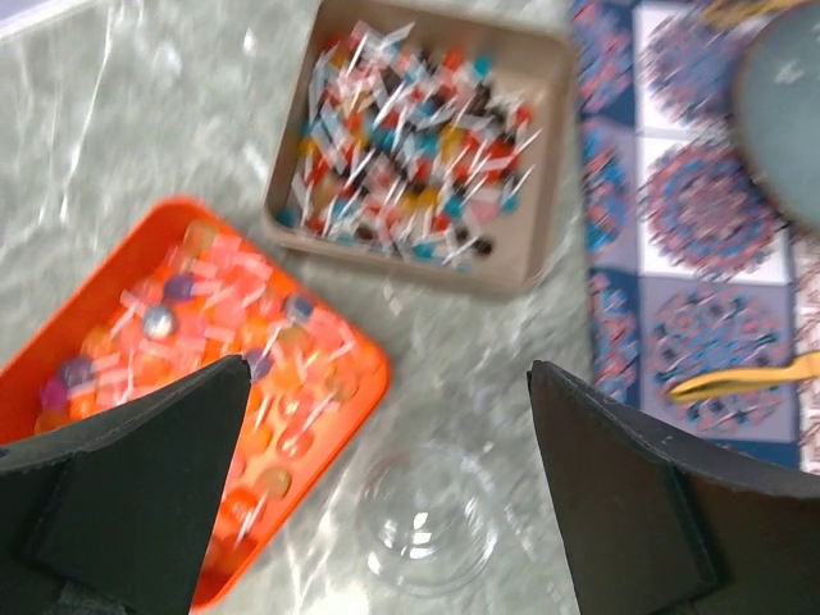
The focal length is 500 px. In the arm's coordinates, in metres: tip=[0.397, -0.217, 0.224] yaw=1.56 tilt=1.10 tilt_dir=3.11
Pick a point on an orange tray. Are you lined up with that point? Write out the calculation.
Orange tray: at (95, 306)
Spot straight below the gripper: (387, 399)
Gap right in the image ≈ -0.192 m
Gap up in the image ≈ 0.053 m
Image right, in the arm's axes = (cos(yaw), sin(yaw)) = (cos(1.56), sin(1.56)) = (0.011, 1.000)
Image up, in the arm's axes = (-sin(yaw), cos(yaw)) = (-1.000, 0.011)
Move = gap right * image right + gap up * image up = -0.192 * (0.011, 1.000) + 0.053 * (-1.000, 0.011) = (-0.055, -0.191) m
Goal = tip + move = (0.397, -0.217) + (-0.055, -0.191) = (0.342, -0.408) m
Length of the move = sqrt((-0.055)^2 + (-0.191)^2) = 0.199 m
Lined up (within 0.02 m)? 0.199 >= 0.02, so no
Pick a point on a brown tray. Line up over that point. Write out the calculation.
Brown tray: at (533, 64)
Spot straight below the gripper: (387, 399)
Gap right in the image ≈ 0.104 m
Gap up in the image ≈ 0.250 m
Image right, in the arm's axes = (cos(yaw), sin(yaw)) = (cos(1.56), sin(1.56)) = (0.011, 1.000)
Image up, in the arm's axes = (-sin(yaw), cos(yaw)) = (-1.000, 0.011)
Move = gap right * image right + gap up * image up = 0.104 * (0.011, 1.000) + 0.250 * (-1.000, 0.011) = (-0.249, 0.107) m
Goal = tip + move = (0.397, -0.217) + (-0.249, 0.107) = (0.148, -0.110) m
Length of the move = sqrt((-0.249)^2 + 0.107^2) = 0.271 m
Lined up before the move (within 0.02 m)? 0.271 >= 0.02, so no
